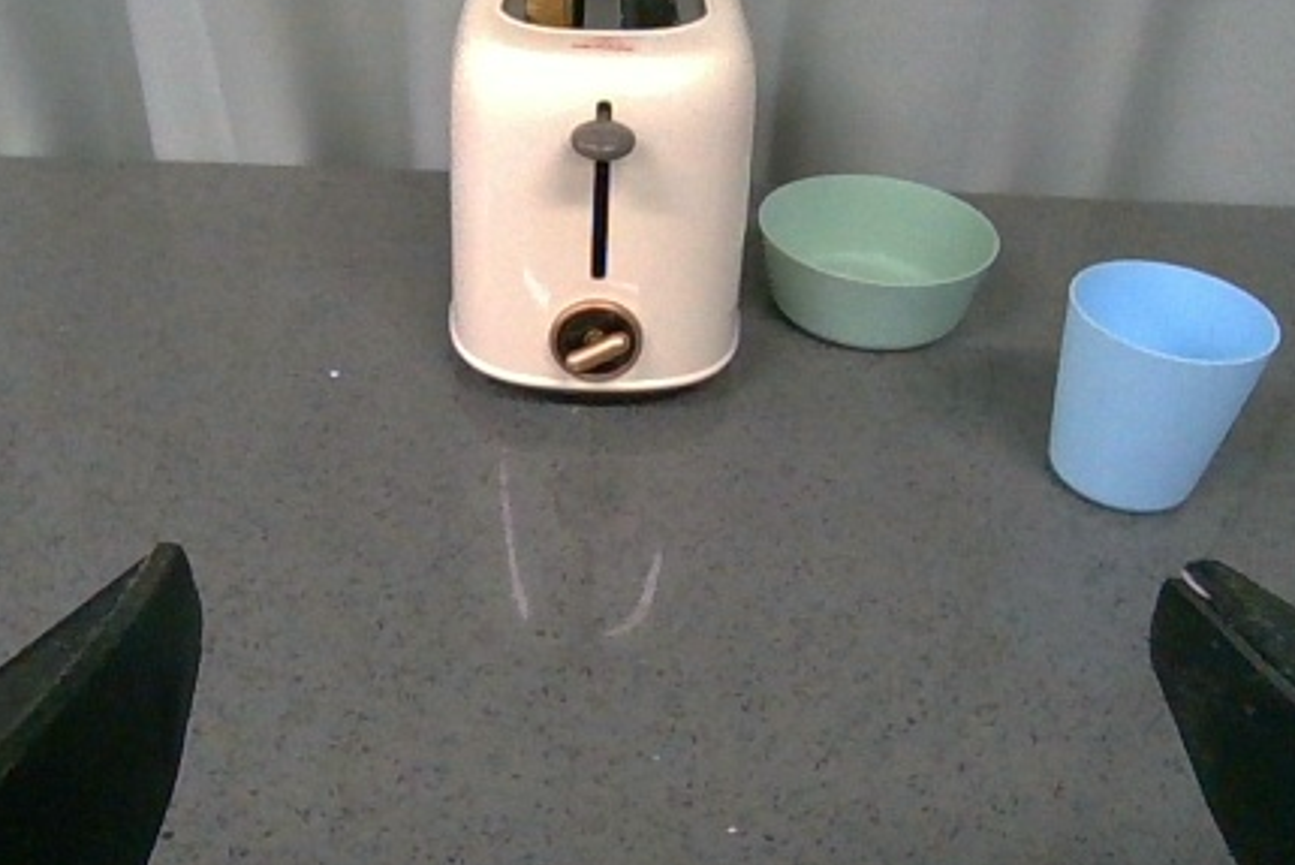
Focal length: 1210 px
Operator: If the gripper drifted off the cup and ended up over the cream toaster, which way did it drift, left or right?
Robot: left
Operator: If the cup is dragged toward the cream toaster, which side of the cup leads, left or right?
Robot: left
